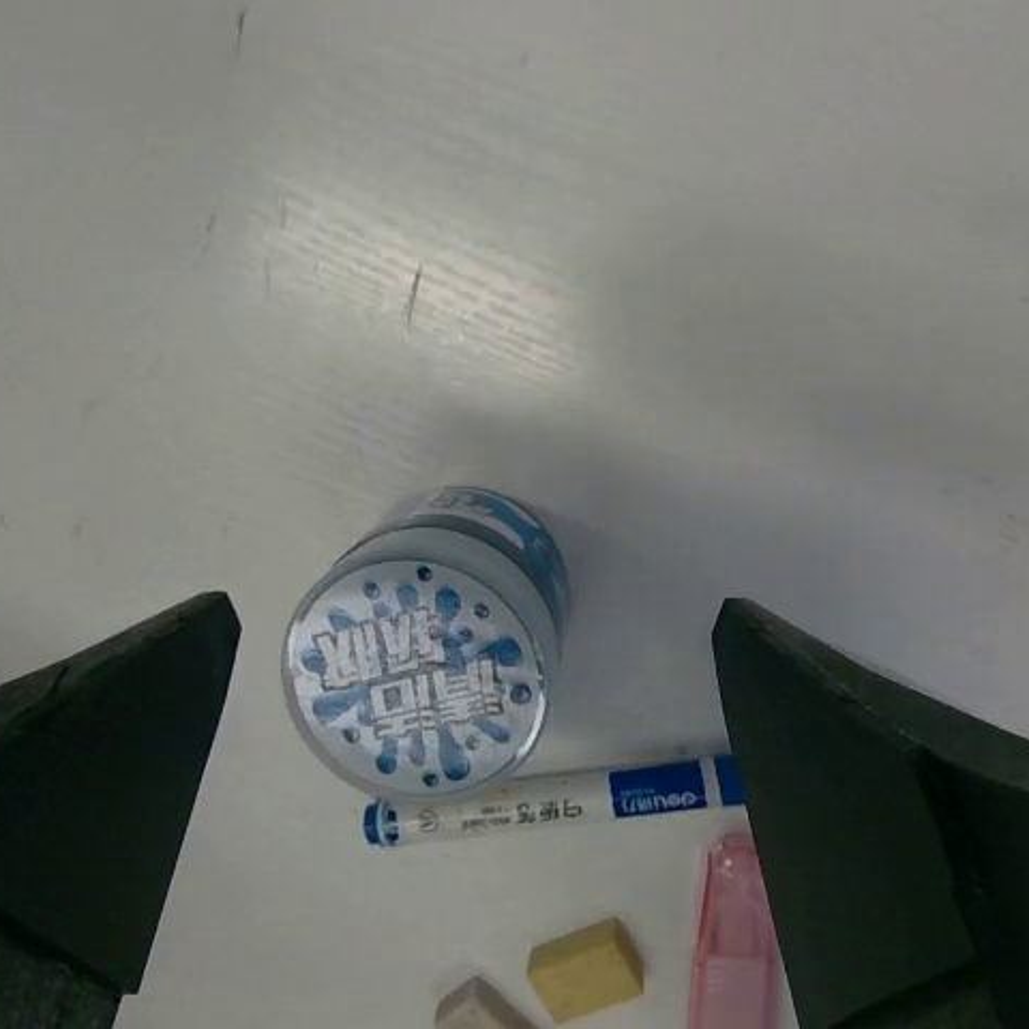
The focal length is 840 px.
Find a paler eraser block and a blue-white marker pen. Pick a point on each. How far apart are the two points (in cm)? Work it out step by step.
Paler eraser block: at (582, 974), depth ≈ 27.1 cm
Blue-white marker pen: at (672, 787), depth ≈ 25.2 cm
Offset across the image ≈ 7.2 cm
Depth offset = 27.1 - 25.2 = 1.9 cm
Straight-line distance = √(offset across the image² + depth offset²) = √(7.2² + 1.9²) = 7.4 cm
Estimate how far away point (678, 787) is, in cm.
25.2
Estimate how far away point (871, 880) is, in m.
0.09
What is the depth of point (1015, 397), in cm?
22.9
